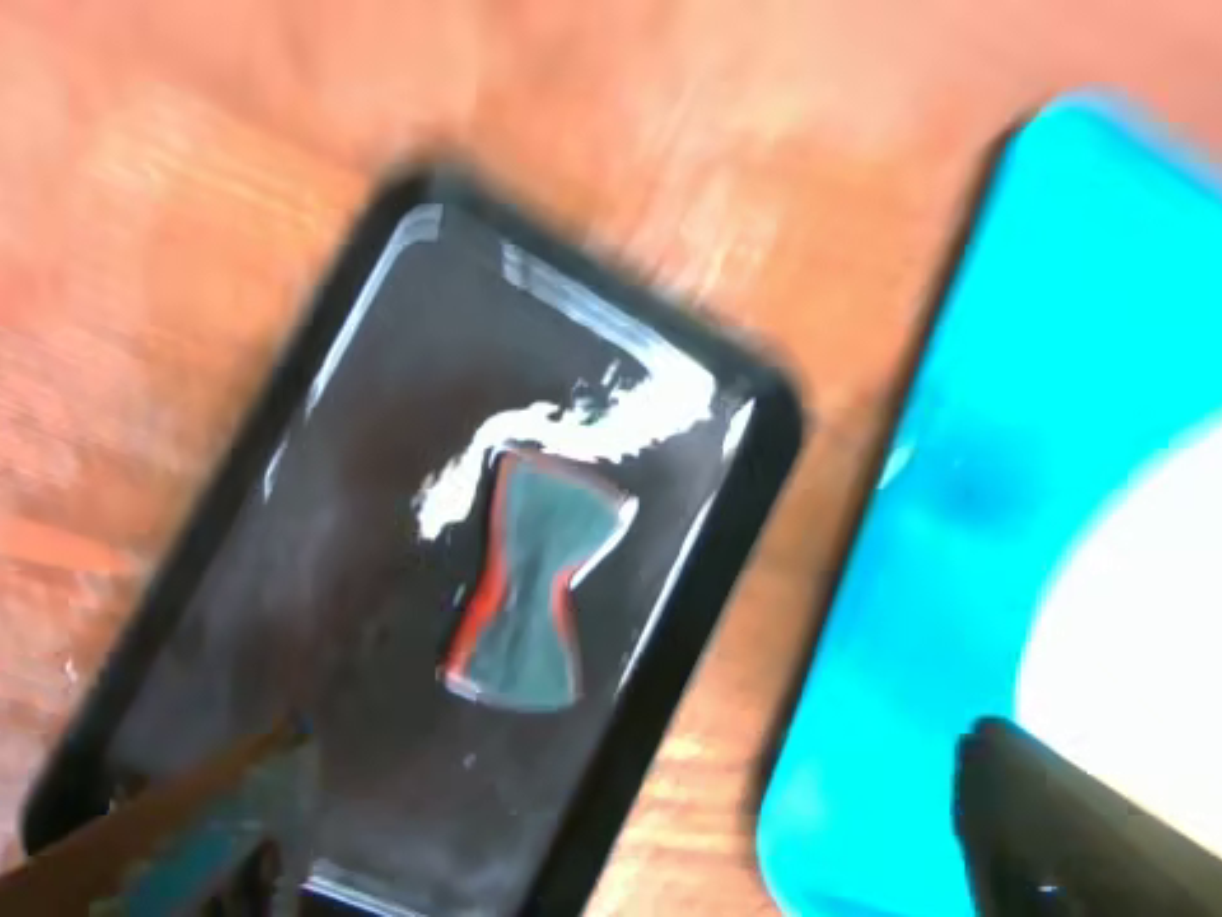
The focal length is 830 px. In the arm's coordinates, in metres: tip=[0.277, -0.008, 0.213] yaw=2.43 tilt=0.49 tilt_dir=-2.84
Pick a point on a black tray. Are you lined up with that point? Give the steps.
Black tray: pixel (472, 329)
Going straight down, the gripper lands at: (472, 517)
Gap right in the image ≈ 0.000 m
Gap up in the image ≈ 0.075 m
Image right, in the arm's axes = (cos(yaw), sin(yaw)) = (cos(2.43), sin(2.43)) = (-0.757, 0.653)
Image up, in the arm's axes = (-sin(yaw), cos(yaw)) = (-0.653, -0.757)
Move = gap right * image right + gap up * image up = 0.000 * (-0.757, 0.653) + 0.075 * (-0.653, -0.757) = (-0.049, -0.057) m
Goal = tip + move = (0.277, -0.008) + (-0.049, -0.057) = (0.228, -0.065) m
Length of the move = sqrt((-0.049)^2 + (-0.057)^2) = 0.075 m
Lined up (within 0.02 m)? 0.075 >= 0.02, so no
